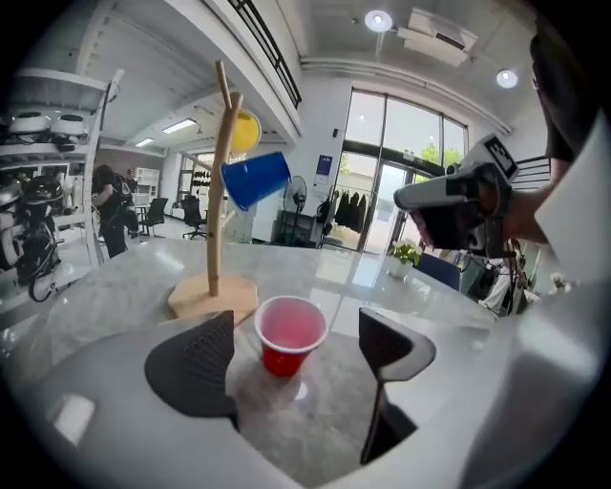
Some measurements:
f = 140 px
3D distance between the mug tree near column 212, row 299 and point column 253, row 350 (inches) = 4
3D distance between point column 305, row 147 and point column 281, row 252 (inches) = 134
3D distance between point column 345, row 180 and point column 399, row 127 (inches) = 83
